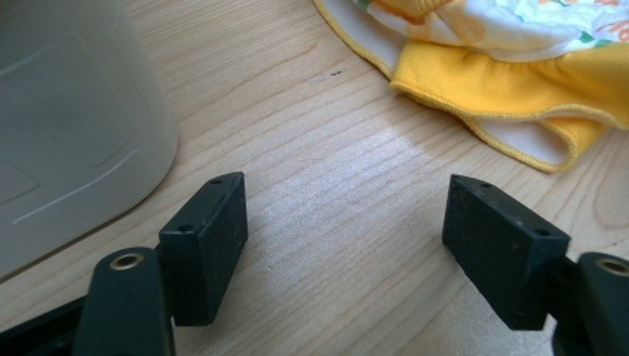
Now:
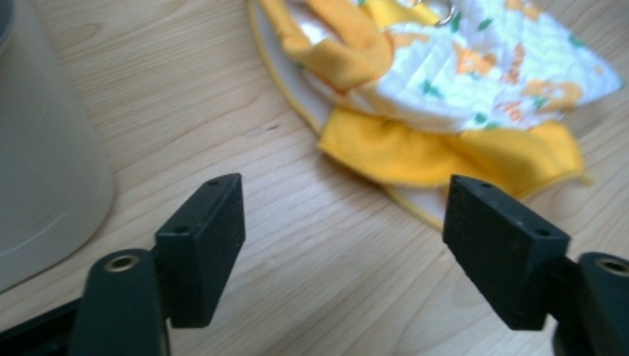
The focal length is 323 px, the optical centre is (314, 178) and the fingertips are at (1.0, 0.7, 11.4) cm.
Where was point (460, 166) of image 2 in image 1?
[560, 98]
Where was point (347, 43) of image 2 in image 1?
out of view
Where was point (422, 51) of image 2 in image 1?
out of view
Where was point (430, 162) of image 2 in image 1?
[523, 95]
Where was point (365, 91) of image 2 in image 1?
[449, 12]
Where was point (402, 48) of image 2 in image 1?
out of view
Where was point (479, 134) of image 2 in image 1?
[590, 52]
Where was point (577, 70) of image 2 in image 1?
out of view
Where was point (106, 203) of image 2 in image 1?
[170, 153]
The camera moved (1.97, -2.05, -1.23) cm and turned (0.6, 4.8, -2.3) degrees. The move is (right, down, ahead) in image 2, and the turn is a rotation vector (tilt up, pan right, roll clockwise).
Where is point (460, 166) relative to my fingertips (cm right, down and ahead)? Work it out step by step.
Match in image 1: (560, 98)
Lens distortion: small
Corrected for the turn = (560, 98) rotated by (-0.6, -4.8, 2.3) degrees = (522, 115)
Disparity in x = 522 - 460 = 62 px
Pixels from centre = 522 - 314 = 208 px
Depth = (focal length * move right - pixels from centre * move ahead) / disparity = (323 * 1.97 - 208 * (-1.23)) / 62 = (636.31 - (-255.84)) / 62 = 892.15 / 62 = 14.4 cm
Right of the camera = (x - centre x) * depth / focal length = (460 - 314) * 14.4 / 323 = 6.5 cm
Down from the camera = (y - centre y) * depth / focal length = (166 - 178) * 14.4 / 323 = -0.5 cm
From the fingertips = (right, down, depth) - fingertips = (6.5, -0.5, 14.4) - (1.0, 0.7, 11.4) = (5.5, -1.2, 3.0) cm
If I closed now, would that point be between the fingertips? no
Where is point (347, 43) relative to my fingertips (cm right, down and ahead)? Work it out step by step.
Match in image 1: out of view, so can't triangulate
Estimated depth ~ 17.1 cm
Right of the camera = (x - centre x) * depth / focal length = (347 - 314) * 17.1 / 323 = 1.7 cm
Down from the camera = (y - centre y) * depth / focal length = (43 - 178) * 17.1 / 323 = -7.1 cm
From the fingertips = (right, down, depth) - fingertips = (1.7, -7.1, 17.1) - (1.0, 0.7, 11.4) = (0.7, -7.8, 5.7) cm
If I closed now, would that point be between the fingertips? no
